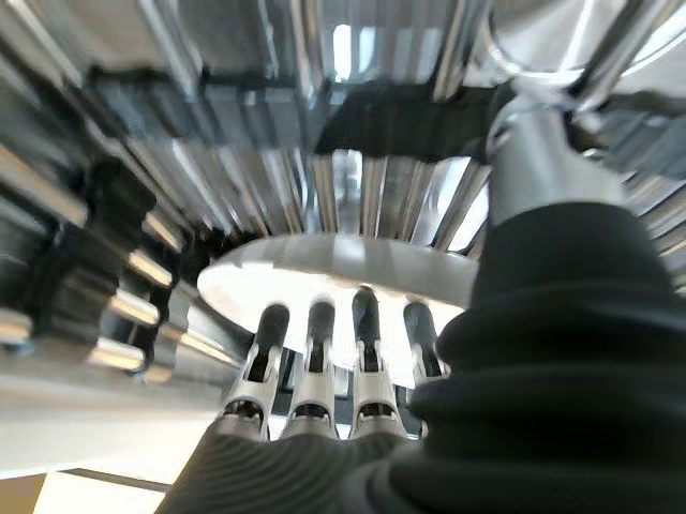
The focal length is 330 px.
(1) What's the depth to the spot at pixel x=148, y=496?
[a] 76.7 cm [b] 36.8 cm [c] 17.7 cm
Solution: [b] 36.8 cm
